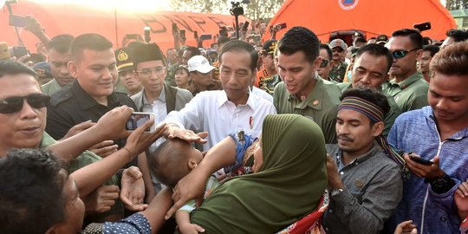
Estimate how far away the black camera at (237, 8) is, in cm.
727.9
